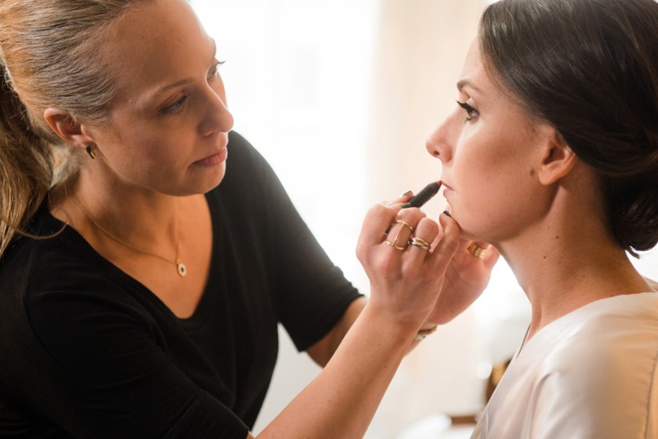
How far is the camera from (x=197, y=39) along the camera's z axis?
3.93ft

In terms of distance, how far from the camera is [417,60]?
9.98 ft

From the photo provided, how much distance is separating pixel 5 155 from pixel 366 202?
1.91 m

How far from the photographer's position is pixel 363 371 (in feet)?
3.68

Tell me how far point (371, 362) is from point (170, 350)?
1.16 ft

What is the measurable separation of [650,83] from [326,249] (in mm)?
2308

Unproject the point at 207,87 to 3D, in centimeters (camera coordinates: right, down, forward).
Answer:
(-18, -19, 121)

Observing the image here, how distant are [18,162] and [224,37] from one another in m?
1.91

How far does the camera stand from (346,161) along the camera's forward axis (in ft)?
10.4

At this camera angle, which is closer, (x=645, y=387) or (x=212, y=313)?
(x=645, y=387)

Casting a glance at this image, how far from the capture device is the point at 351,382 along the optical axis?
3.68 ft

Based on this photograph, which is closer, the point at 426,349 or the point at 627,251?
the point at 627,251

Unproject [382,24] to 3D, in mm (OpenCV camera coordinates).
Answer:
(193, -707, 3018)

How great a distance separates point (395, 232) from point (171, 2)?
0.46 metres

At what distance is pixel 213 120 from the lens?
1217mm

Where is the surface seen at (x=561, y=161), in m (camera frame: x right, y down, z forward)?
(0.29, -0.07, 1.05)

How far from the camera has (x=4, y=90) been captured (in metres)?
1.34

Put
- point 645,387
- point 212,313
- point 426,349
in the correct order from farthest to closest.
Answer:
point 426,349
point 212,313
point 645,387

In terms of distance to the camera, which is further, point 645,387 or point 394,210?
point 394,210

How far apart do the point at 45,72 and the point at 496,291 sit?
2311mm

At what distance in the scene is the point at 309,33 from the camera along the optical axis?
3160mm

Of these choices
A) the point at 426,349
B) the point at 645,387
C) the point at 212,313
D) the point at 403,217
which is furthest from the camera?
the point at 426,349

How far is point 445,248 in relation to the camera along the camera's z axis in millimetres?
1111
